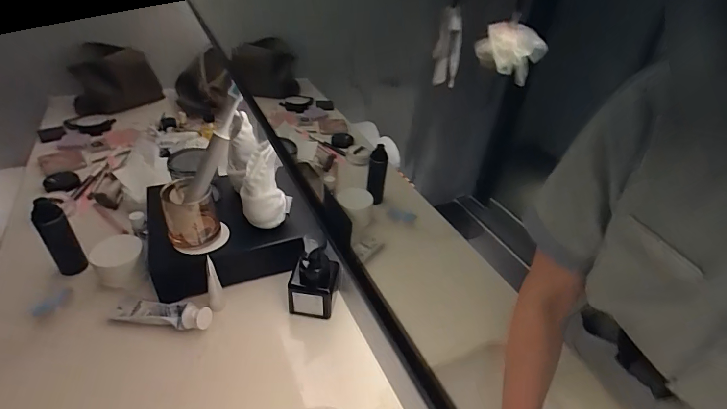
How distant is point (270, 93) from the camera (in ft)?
4.14

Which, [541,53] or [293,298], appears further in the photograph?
[541,53]

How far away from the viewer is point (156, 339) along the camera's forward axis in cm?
53.8

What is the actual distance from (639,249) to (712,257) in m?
0.05

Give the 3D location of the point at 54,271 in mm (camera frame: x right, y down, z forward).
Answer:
(-504, 110, 617)

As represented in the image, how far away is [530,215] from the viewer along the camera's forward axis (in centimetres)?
45.6

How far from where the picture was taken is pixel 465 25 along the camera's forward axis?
1.28 m

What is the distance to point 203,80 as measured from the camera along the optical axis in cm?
110.6

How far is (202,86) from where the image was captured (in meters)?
1.14

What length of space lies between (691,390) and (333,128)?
964mm

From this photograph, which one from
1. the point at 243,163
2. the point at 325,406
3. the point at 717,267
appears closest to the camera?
the point at 717,267

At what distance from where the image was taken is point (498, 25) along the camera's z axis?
4.569ft

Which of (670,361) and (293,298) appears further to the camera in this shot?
(293,298)

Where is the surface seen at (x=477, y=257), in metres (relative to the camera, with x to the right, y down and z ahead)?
(0.241, 0.111, 0.796)

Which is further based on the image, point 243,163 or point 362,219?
point 362,219

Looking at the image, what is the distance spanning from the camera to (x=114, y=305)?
1.898 feet

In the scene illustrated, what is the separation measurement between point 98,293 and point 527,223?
0.64m

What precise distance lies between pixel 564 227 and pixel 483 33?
120.8 centimetres

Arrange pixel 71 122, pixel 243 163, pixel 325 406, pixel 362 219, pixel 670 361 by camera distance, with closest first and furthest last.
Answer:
pixel 670 361 < pixel 325 406 < pixel 243 163 < pixel 362 219 < pixel 71 122

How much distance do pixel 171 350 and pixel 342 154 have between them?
63.6 cm

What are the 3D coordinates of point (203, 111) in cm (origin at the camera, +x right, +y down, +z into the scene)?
(-45.1, -26.2, 106.6)

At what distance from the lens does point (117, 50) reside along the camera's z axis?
111.4 cm

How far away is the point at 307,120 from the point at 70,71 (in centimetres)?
68.0
